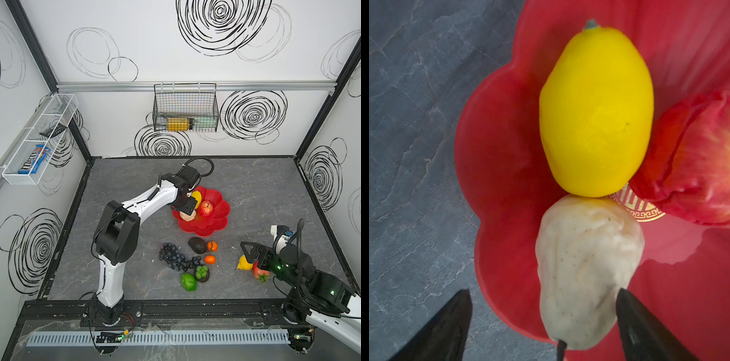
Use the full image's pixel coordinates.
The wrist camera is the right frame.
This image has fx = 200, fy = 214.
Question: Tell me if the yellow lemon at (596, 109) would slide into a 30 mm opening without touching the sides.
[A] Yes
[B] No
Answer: B

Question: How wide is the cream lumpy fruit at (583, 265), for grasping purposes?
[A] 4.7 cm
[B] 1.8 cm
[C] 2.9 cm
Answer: A

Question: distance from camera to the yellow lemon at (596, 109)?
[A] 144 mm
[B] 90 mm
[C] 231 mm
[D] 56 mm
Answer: B

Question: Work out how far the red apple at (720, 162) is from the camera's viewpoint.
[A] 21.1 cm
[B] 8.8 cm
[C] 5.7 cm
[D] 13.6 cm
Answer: B

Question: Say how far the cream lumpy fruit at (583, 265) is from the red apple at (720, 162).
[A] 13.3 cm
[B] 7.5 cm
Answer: B

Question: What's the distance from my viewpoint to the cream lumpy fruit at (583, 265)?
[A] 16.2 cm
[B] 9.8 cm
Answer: B

